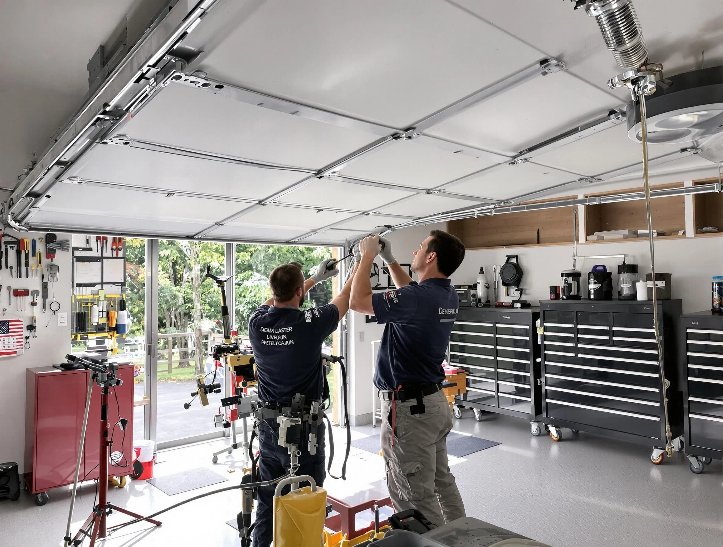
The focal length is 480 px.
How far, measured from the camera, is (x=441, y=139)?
2.17 metres

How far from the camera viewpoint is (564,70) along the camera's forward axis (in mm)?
1615

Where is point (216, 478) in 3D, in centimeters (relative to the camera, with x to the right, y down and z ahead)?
(-128, 181, 425)

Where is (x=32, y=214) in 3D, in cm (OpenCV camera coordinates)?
(-206, -37, 302)

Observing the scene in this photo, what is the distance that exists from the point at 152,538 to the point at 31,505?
3.98ft

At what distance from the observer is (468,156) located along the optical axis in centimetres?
246

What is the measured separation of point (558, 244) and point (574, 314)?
3.54ft

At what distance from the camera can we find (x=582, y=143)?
7.66ft

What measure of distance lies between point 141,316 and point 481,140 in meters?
4.12

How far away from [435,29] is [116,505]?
13.1 ft

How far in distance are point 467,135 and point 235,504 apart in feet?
10.7

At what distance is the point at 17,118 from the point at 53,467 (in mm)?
2743

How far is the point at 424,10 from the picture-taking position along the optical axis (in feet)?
4.18

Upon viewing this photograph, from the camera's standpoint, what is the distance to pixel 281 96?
1.70m

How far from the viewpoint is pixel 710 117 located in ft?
5.82

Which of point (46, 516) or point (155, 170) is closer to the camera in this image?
point (155, 170)

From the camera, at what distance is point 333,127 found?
199 cm

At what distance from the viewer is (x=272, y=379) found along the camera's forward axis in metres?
2.54

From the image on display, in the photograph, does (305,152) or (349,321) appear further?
(349,321)

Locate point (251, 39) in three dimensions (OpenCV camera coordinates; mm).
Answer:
(-304, -649, 1336)

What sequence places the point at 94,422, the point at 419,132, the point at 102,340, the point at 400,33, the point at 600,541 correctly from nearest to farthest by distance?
the point at 400,33, the point at 419,132, the point at 600,541, the point at 94,422, the point at 102,340

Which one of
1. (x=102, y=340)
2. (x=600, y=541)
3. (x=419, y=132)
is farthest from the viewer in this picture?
(x=102, y=340)

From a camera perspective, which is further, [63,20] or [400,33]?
[63,20]
